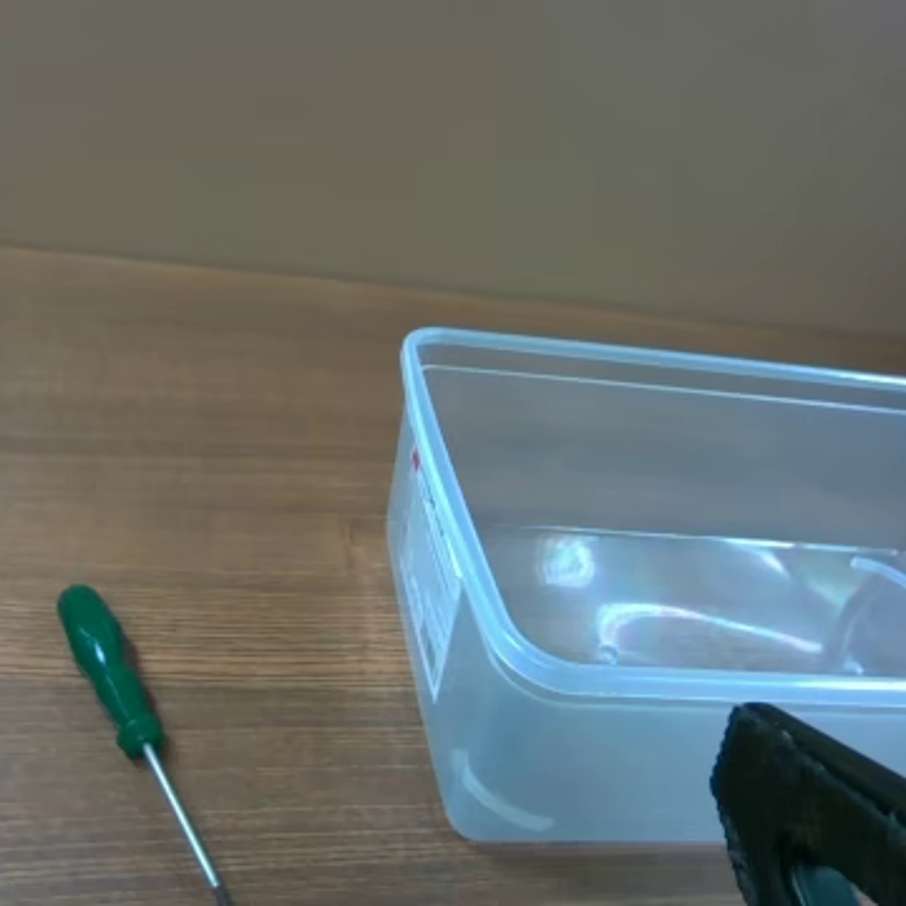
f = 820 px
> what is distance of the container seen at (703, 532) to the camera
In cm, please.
40.3 cm.
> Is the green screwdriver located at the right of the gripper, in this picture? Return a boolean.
False
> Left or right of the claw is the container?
Right.
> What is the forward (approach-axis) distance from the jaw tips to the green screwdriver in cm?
15.8 cm.
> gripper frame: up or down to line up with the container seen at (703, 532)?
Down.
